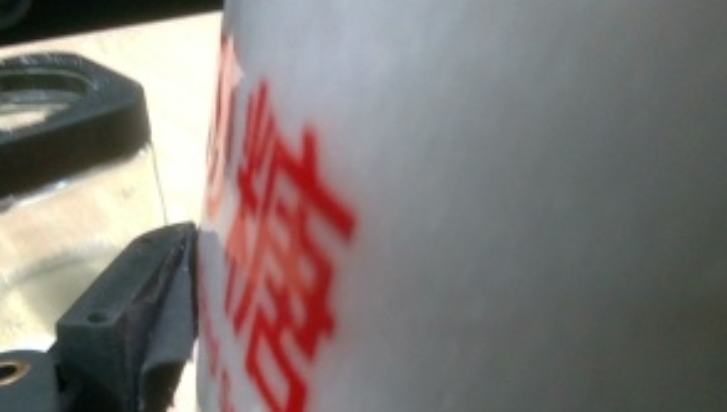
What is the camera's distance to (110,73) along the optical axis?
0.16m

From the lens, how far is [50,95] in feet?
0.55

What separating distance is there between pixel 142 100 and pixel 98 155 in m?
0.02

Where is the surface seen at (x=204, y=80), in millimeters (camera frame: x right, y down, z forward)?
(-123, -97, 409)

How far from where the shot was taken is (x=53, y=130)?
128 mm

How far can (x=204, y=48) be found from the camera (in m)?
0.48

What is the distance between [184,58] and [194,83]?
0.07 meters

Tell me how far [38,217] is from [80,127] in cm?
2.7

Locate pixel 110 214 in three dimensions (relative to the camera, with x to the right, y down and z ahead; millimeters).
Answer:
(-75, 3, 153)

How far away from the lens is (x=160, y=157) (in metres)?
0.30

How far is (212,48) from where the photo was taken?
482 mm

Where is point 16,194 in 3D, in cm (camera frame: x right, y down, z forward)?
(-8.6, -0.3, 12.6)

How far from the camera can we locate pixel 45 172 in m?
0.13

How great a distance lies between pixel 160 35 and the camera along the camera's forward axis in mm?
507

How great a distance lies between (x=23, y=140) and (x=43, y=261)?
42mm

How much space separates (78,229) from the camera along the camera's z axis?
0.15 meters
